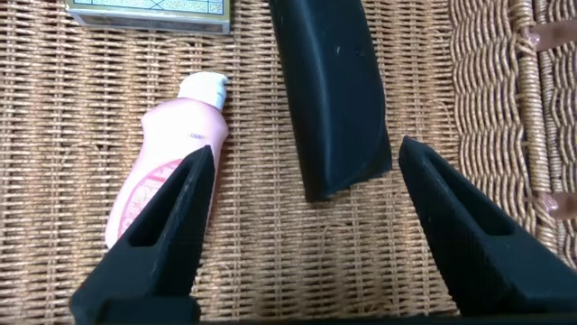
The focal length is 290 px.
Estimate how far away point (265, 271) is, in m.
0.204
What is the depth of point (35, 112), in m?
0.184
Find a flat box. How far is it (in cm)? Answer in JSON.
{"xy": [148, 13], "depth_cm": 18.5}
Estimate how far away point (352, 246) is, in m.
0.218
